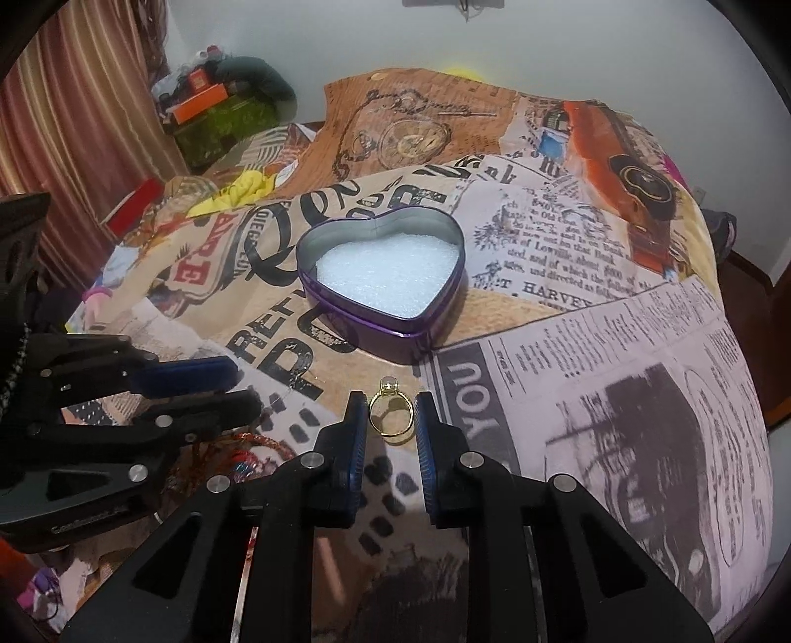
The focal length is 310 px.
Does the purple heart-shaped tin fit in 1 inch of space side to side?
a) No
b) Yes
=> a)
